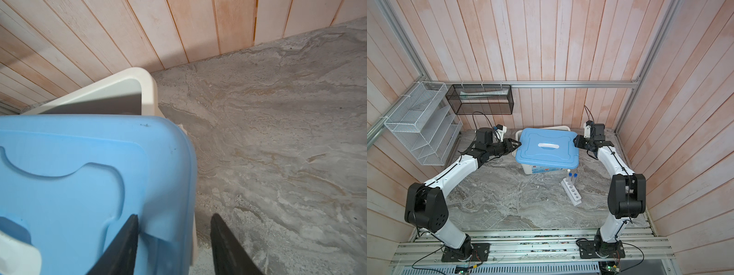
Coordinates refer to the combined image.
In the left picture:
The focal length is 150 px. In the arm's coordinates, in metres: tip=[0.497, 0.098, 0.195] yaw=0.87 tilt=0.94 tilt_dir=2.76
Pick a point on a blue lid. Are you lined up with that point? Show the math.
Blue lid: at (59, 190)
Going straight down, the gripper lands at: (172, 222)
Error right in the image: about -0.104 m
Error up in the image: about 0.021 m
Image right, in the arm's axes = (cos(yaw), sin(yaw)) = (cos(0.87), sin(0.87)) = (0.645, 0.764)
Image up, in the arm's axes = (-sin(yaw), cos(yaw)) = (-0.764, 0.645)
Move = error right * image right + error up * image up = -0.104 * (0.645, 0.764) + 0.021 * (-0.764, 0.645) = (-0.083, -0.066) m
New position = tip + move = (0.497, 0.098) + (-0.083, -0.066) = (0.414, 0.032) m
Distance to move = sqrt((-0.083)^2 + (-0.066)^2) = 0.106 m
Lined up (within 0.02 m)? 0.106 >= 0.02, so no
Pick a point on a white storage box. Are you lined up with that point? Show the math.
White storage box: at (148, 80)
Going straight down, the gripper lands at: (172, 222)
Error right in the image: about -0.025 m
Error up in the image: about 0.114 m
Image right, in the arm's axes = (cos(yaw), sin(yaw)) = (cos(0.87), sin(0.87)) = (0.645, 0.764)
Image up, in the arm's axes = (-sin(yaw), cos(yaw)) = (-0.764, 0.645)
Move = error right * image right + error up * image up = -0.025 * (0.645, 0.764) + 0.114 * (-0.764, 0.645) = (-0.103, 0.054) m
New position = tip + move = (0.497, 0.098) + (-0.103, 0.054) = (0.394, 0.152) m
Distance to move = sqrt((-0.103)^2 + 0.054^2) = 0.116 m
Lined up (within 0.02 m)? 0.116 >= 0.02, so no
